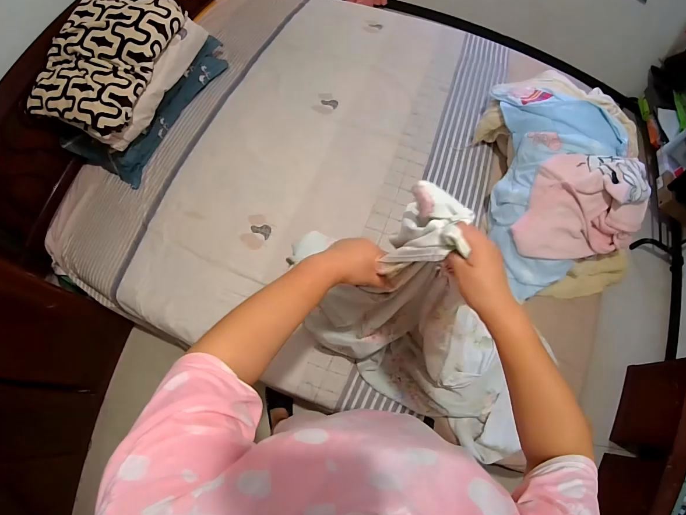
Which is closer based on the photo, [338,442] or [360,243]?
[338,442]

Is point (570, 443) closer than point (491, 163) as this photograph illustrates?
Yes

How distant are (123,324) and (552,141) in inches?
71.55

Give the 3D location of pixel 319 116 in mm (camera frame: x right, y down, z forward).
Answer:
(-94, -559, 1349)

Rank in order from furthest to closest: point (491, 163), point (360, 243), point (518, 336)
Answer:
point (491, 163) → point (360, 243) → point (518, 336)

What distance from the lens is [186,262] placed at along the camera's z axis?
1.16 metres

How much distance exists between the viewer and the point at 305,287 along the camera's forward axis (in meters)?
0.47

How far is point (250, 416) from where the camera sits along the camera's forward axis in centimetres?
35.7

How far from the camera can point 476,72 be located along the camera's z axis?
145.4cm

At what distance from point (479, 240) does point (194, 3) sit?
6.583 ft

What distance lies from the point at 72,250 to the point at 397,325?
4.239 feet

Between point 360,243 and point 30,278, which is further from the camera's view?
point 30,278

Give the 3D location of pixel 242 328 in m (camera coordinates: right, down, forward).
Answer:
(-0.121, 0.086, 0.418)

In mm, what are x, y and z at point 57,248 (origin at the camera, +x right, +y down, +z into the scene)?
(-1200, -29, 1156)

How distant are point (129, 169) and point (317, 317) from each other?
1009mm

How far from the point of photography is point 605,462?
113.6 cm

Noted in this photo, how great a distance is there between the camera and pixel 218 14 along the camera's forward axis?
5.040 feet

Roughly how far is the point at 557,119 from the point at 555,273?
1.622 ft

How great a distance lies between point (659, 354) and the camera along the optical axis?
54.23 inches

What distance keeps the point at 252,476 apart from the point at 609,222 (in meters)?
1.19

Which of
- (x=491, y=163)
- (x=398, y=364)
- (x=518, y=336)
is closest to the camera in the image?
(x=518, y=336)

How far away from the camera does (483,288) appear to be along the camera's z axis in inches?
15.64

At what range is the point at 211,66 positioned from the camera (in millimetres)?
1373
